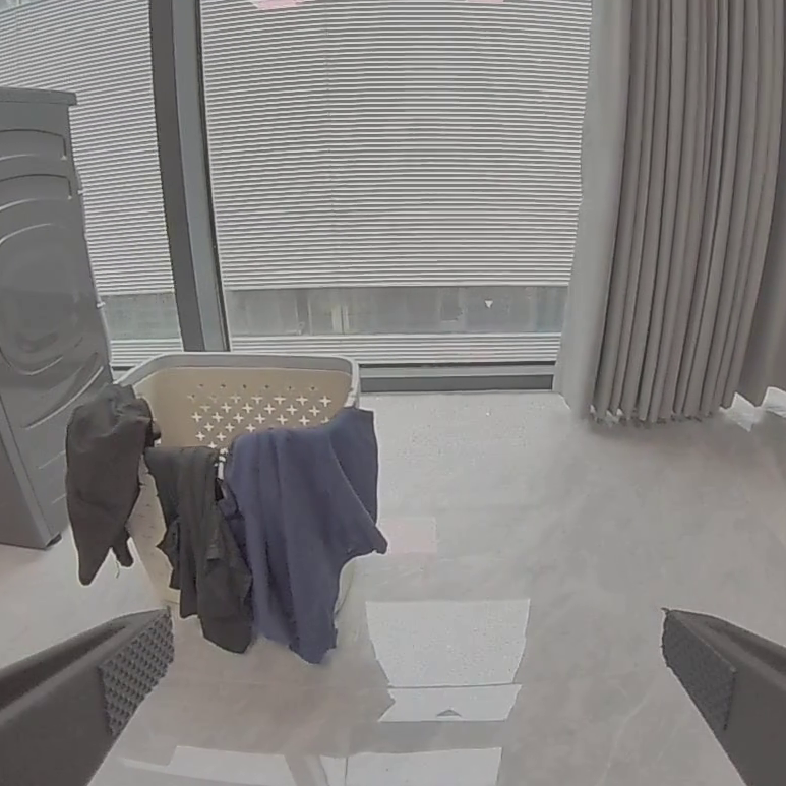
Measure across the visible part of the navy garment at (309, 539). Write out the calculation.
Actual span ≈ 17.0 cm
Edges: (244, 553), (377, 526)
Apparent span = √((377 - 244)² + (553 - 526)²) = 136 px
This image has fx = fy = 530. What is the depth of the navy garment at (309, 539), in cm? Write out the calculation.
Distance from the camera = focal length · actual span / apparent span = 530 · 17.0 / 136 = 66.2 cm
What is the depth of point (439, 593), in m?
0.816
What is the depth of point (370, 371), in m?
1.523
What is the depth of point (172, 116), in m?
1.154
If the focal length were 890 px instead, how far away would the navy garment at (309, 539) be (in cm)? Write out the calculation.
Distance from the camera = focal length · actual span / apparent span = 890 · 17.0 / 136 = 111.2 cm
